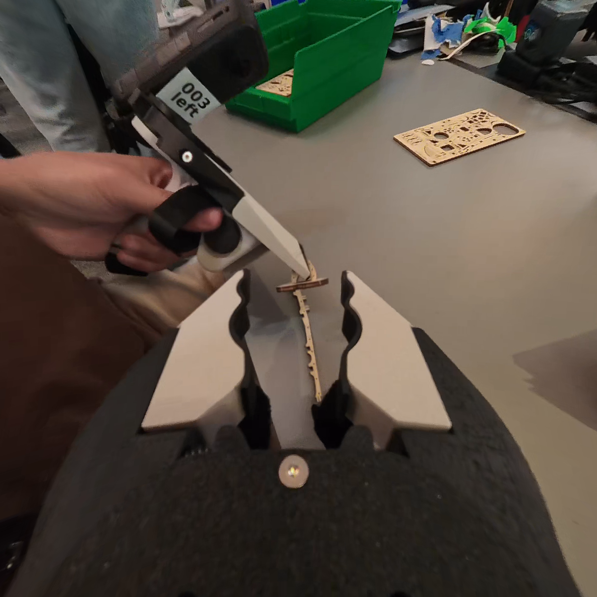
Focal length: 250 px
i need the depth for pixel (x=362, y=85)
Report lengths in mm. Spell it out.

four hundred seventy-eight millimetres

Depth reading at pixel (x=285, y=336), in mm? Spell it out.

two hundred thirty millimetres

Which is further into the scene, pixel (x=548, y=481) or pixel (x=497, y=239)?

pixel (x=497, y=239)

How much distance separates the camera from pixel (x=215, y=418), in mm? Spell it out.

sixty-five millimetres

How far into the scene is pixel (x=381, y=185), counting from the camera, in mm? Spell it out.

three hundred thirty-four millimetres

Compute the depth of pixel (x=120, y=407) in camera coordinates. Report lengths in mm. Spell it out.

sixty-five millimetres

Determine the distance from pixel (x=381, y=185) to pixel (x=362, y=85). Report lengths in mm. Spell it out.

two hundred ninety-two millimetres

